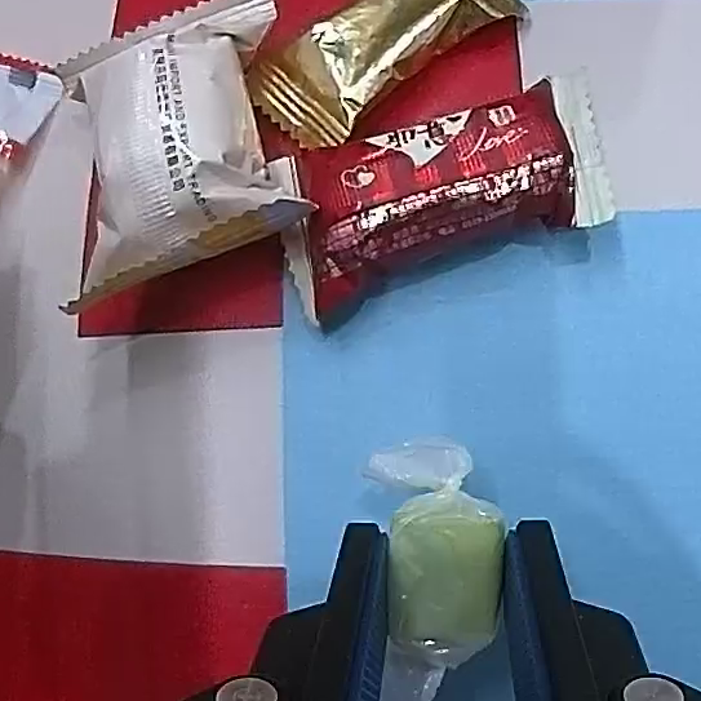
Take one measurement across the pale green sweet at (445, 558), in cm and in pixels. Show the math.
Real size ~ 2.4 cm
Edges: (443, 647), (448, 491)
Size in pixels = sqrt((448 - 443)**2 + (647 - 491)**2) = 156 px
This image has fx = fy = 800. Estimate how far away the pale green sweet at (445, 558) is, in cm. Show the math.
Depth = focal length * real size / size in pixels = 800 * 2.4 / 156 = 12.3 cm
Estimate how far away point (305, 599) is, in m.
0.14
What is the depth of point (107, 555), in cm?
14.8
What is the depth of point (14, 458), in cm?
15.3
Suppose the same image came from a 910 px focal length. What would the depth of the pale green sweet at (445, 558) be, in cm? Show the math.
Depth = focal length * real size / size in pixels = 910 * 2.4 / 156 = 14.0 cm
